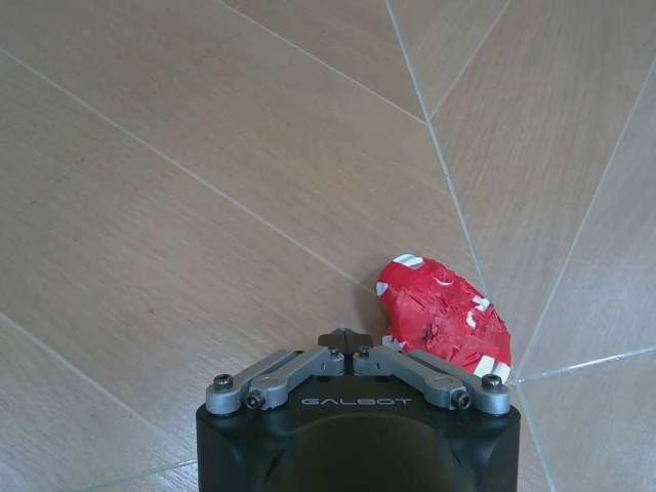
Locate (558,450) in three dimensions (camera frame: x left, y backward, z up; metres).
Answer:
(-0.150, -0.252, -0.128)

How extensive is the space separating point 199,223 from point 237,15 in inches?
7.42

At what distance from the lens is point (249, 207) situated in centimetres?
28.1

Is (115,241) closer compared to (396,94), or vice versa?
(115,241)

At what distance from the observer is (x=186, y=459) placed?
0.754 ft

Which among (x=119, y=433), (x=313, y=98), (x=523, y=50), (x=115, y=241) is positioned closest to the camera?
(x=119, y=433)

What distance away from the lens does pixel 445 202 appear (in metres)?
0.299

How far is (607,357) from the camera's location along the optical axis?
274mm

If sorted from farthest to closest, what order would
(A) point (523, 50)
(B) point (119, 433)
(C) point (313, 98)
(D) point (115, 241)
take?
(A) point (523, 50) > (C) point (313, 98) > (D) point (115, 241) > (B) point (119, 433)

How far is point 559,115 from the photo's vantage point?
0.338 metres

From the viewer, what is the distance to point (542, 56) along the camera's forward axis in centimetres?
35.7

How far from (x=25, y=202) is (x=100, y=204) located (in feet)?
0.158

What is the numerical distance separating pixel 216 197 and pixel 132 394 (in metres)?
0.136

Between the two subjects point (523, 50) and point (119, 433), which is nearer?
point (119, 433)

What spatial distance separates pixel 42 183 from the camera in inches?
10.61

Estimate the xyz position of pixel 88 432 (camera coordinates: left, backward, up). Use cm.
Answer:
(13.4, -22.8, -10.5)

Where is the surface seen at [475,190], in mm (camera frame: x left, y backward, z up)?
(-117, -305, 45)

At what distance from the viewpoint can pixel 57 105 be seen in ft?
0.949

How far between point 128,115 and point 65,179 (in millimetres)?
64

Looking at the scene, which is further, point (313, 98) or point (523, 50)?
point (523, 50)

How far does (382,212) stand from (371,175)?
3.0cm

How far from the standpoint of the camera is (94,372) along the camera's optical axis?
0.237 meters

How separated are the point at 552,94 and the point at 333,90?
19.2 cm
